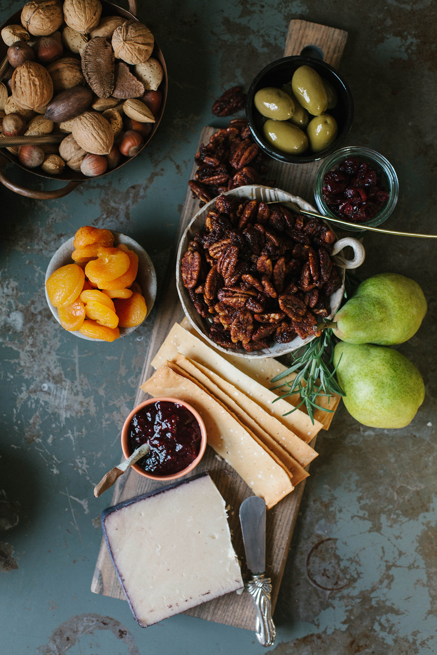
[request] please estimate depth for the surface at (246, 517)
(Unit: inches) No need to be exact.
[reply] Close to 18in.
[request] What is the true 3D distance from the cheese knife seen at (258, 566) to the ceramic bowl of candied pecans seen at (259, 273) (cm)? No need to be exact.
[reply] Best guess: 27cm.
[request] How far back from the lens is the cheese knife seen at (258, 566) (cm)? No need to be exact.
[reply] 46cm from the camera.
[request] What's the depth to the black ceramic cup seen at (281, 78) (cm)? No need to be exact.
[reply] Estimated at 43cm.
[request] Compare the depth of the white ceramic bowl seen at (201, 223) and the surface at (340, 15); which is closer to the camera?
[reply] The white ceramic bowl seen at (201, 223) sits closer.
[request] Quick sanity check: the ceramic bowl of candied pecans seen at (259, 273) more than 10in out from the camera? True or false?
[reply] True
